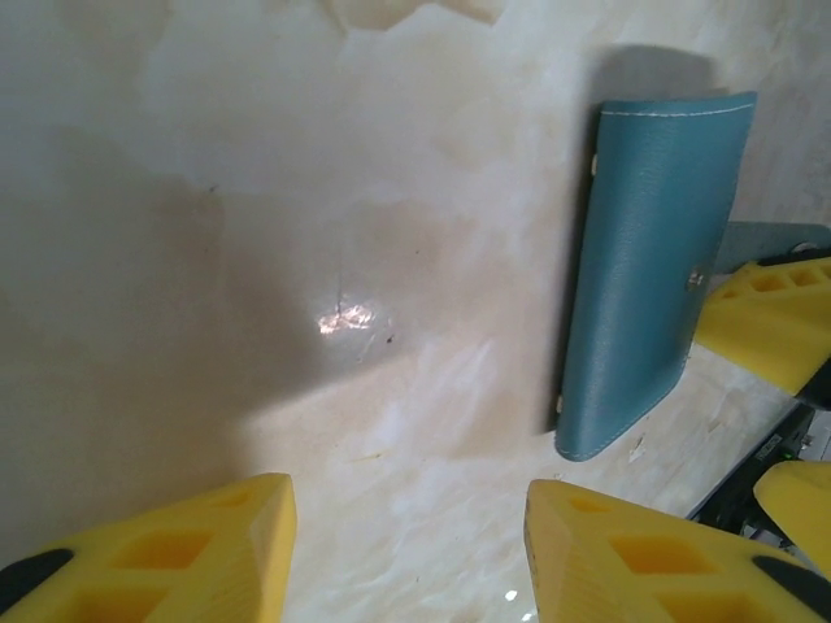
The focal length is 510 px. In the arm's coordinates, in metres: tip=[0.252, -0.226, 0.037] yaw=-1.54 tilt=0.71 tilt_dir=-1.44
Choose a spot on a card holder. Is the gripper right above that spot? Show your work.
Card holder: pixel (649, 273)
Going straight down, the gripper lands at: (339, 441)
Gap right in the image ≈ 0.090 m
Gap up in the image ≈ 0.024 m
Image right, in the arm's axes = (cos(yaw), sin(yaw)) = (cos(-1.54), sin(-1.54)) = (0.031, -1.000)
Image up, in the arm's axes = (-sin(yaw), cos(yaw)) = (1.000, 0.031)
Move = gap right * image right + gap up * image up = 0.090 * (0.031, -1.000) + 0.024 * (1.000, 0.031) = (0.027, -0.089) m
Goal = tip + move = (0.252, -0.226) + (0.027, -0.089) = (0.279, -0.315) m
Distance to move = sqrt(0.027^2 + (-0.089)^2) = 0.093 m
Lined up (within 0.02 m)? 0.093 >= 0.02, so no
